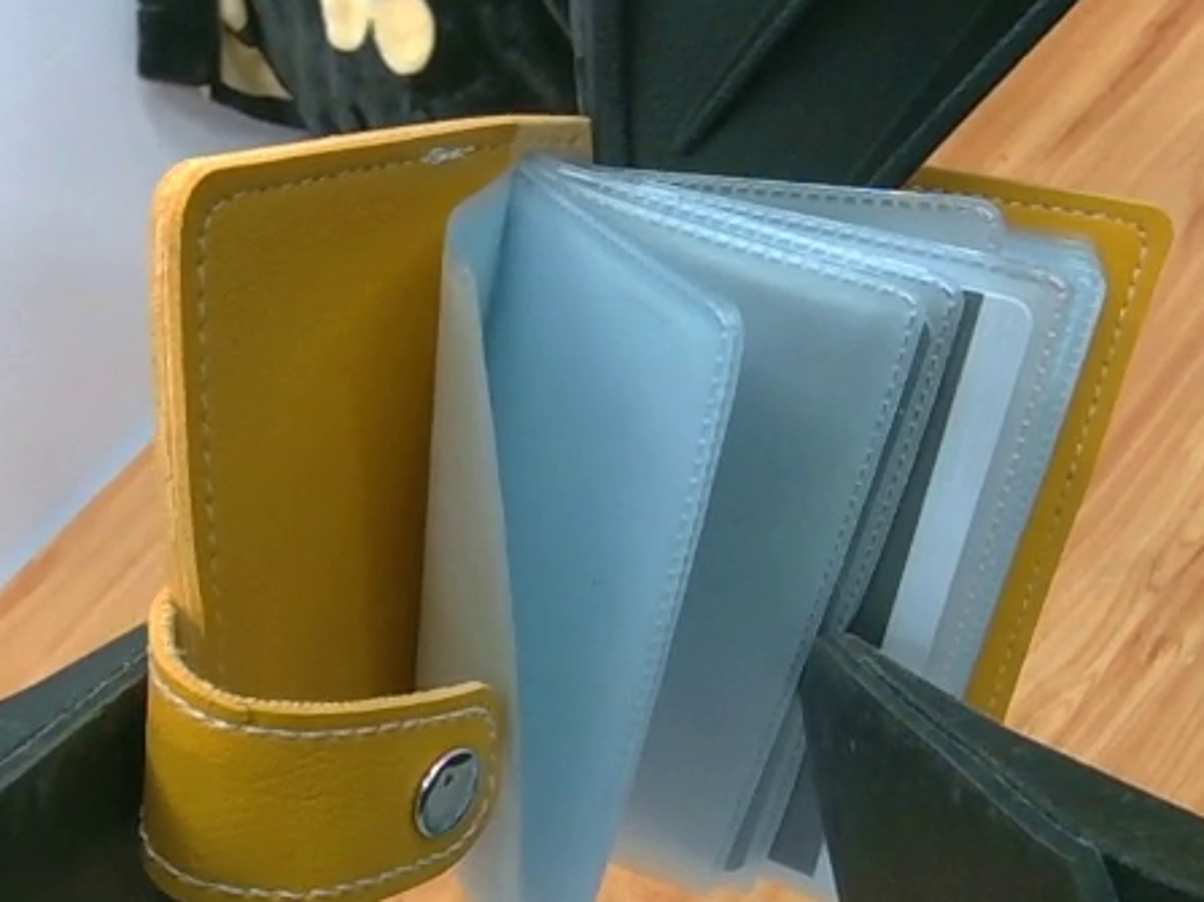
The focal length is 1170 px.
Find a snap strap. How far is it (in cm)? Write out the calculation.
Position in the image: (313, 798)
Edges: (146, 741), (475, 834)
Apparent span = √((475 - 146)² + (834 - 741)²) = 342 px
Physical span ≈ 3.2 cm
Distance from the camera = focal length × physical span / apparent span = 1170 × 3.2 / 342 = 10.9 cm
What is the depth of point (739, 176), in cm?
14.6
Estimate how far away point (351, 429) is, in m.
0.12
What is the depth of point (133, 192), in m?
0.81
